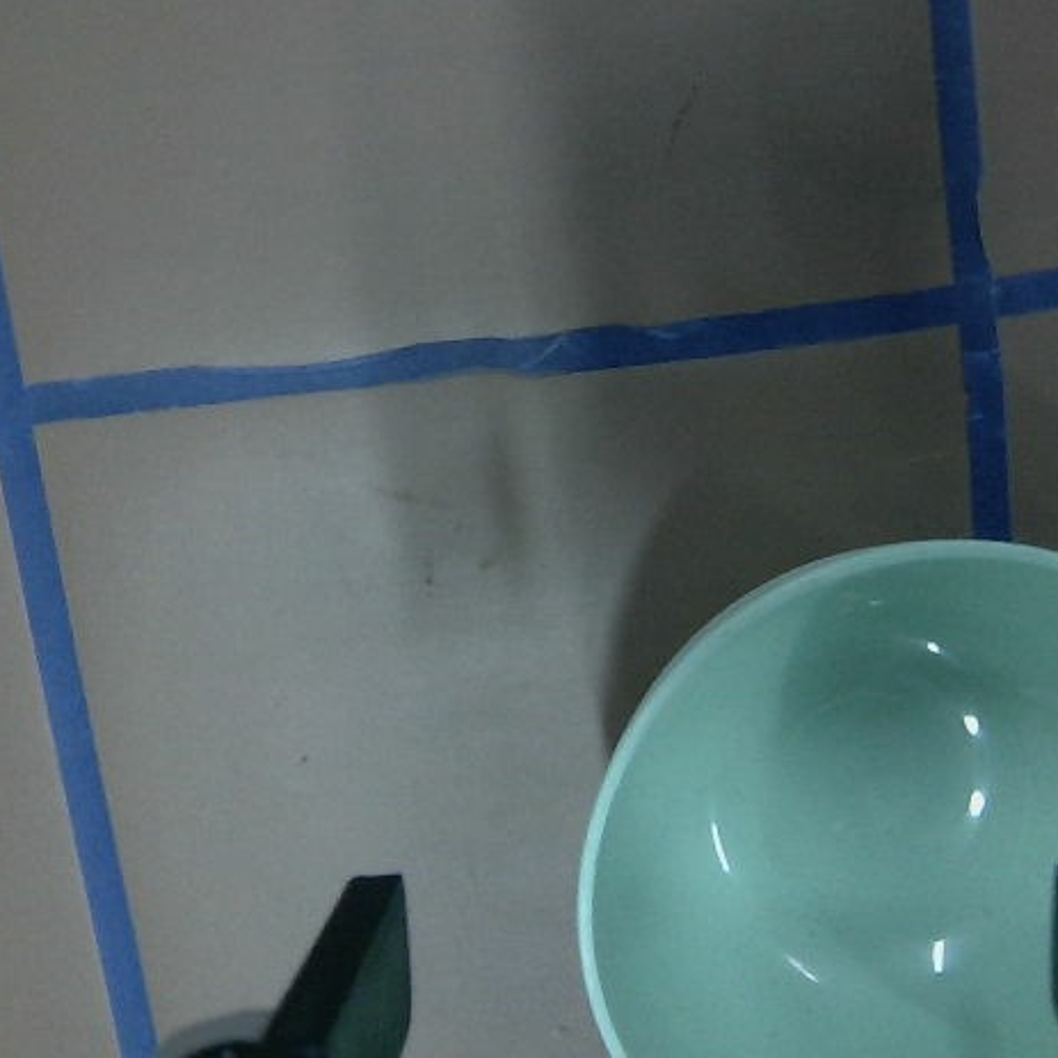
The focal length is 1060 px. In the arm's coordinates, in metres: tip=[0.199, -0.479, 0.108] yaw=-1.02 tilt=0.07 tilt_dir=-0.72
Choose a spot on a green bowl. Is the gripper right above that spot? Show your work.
Green bowl: at (851, 789)
Spot straight below the gripper: (680, 748)
Offset right in the picture ≈ 0.048 m
Offset up in the picture ≈ -0.026 m
Picture right, in the arm's axes = (cos(yaw), sin(yaw)) = (cos(-1.02), sin(-1.02)) = (0.523, -0.852)
Picture up, in the arm's axes = (-sin(yaw), cos(yaw)) = (0.852, 0.523)
Move = offset right * picture right + offset up * picture up = 0.048 * (0.523, -0.852) + (-0.026) * (0.852, 0.523) = (0.003, -0.054) m
Goal = tip + move = (0.199, -0.479) + (0.003, -0.054) = (0.202, -0.533) m
Distance to move = sqrt(0.003^2 + (-0.054)^2) = 0.054 m
Lined up (within 0.02 m)? 0.054 >= 0.02, so no
